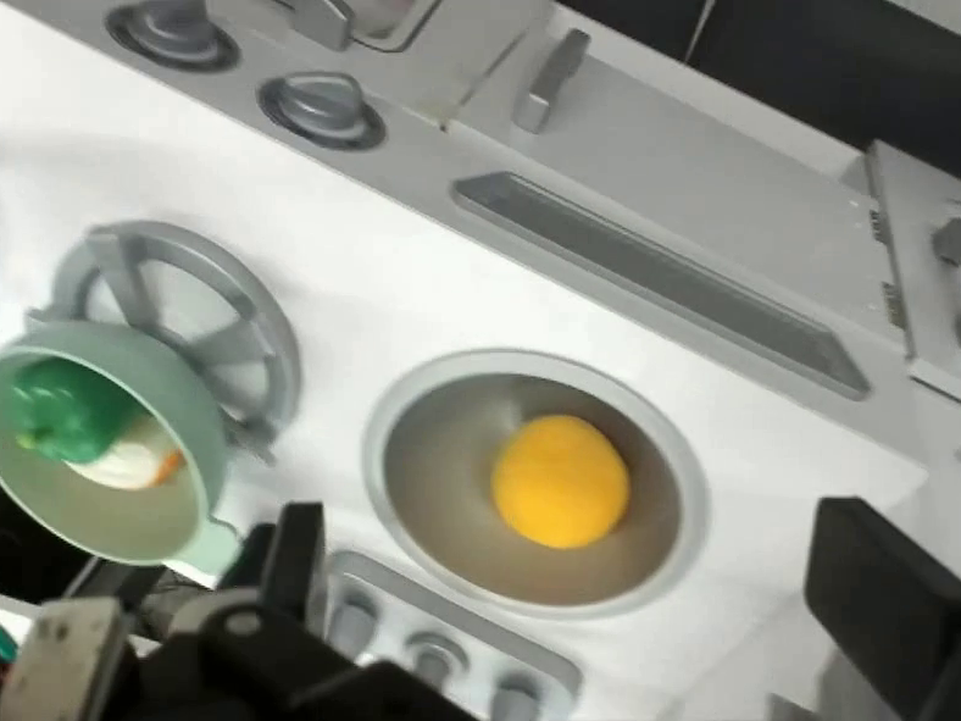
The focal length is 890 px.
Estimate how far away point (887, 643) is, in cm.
13.6
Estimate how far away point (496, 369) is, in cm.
38.7
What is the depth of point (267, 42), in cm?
41.7
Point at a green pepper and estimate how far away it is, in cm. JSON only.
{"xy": [73, 410], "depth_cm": 36.7}
